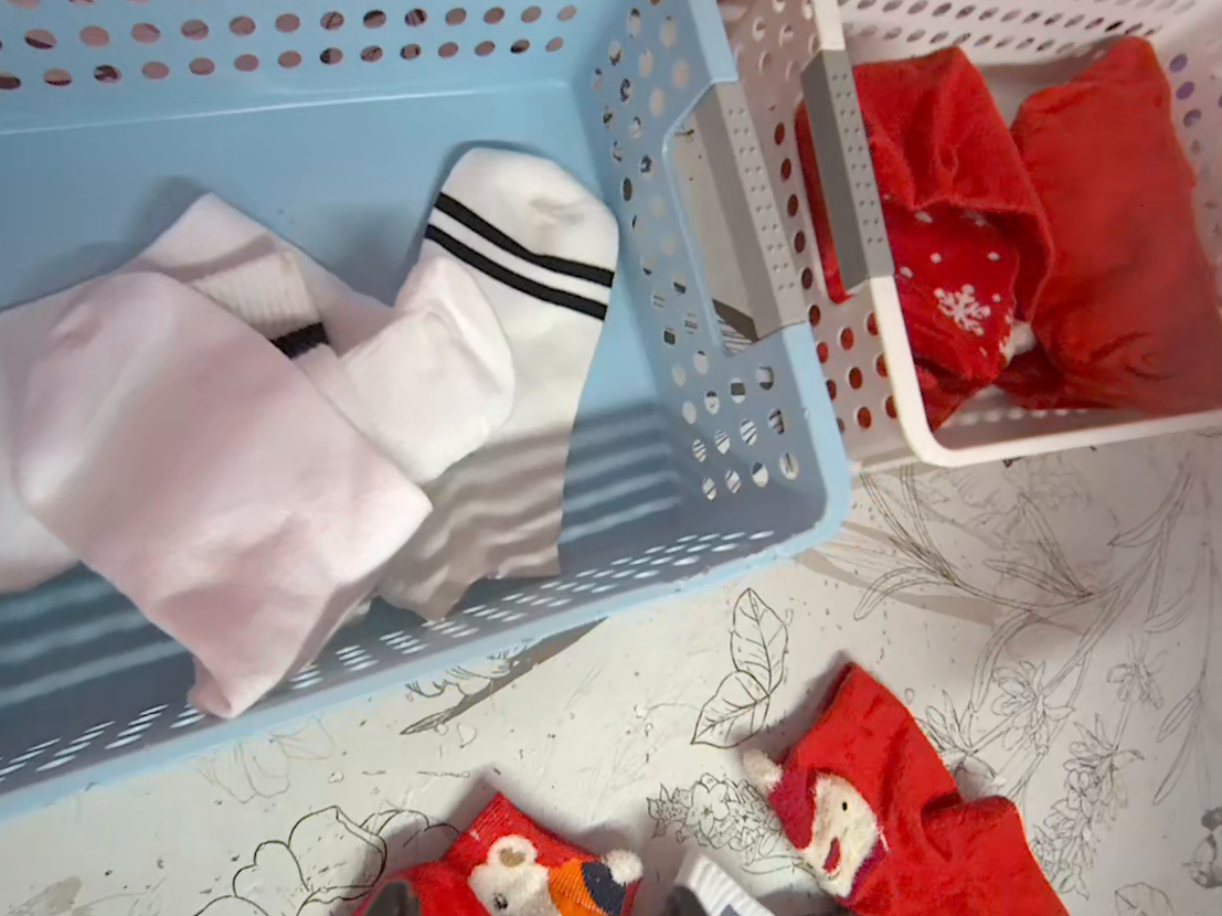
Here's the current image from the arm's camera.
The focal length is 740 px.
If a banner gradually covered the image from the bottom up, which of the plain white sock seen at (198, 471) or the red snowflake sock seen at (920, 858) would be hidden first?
The red snowflake sock
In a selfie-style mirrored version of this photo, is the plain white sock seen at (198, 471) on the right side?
Yes
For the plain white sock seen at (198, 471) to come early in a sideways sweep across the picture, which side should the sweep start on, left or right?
Left
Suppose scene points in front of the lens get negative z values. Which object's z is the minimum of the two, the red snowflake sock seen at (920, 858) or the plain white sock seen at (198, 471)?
The red snowflake sock
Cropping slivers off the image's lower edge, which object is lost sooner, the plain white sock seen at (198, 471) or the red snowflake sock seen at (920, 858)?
The red snowflake sock
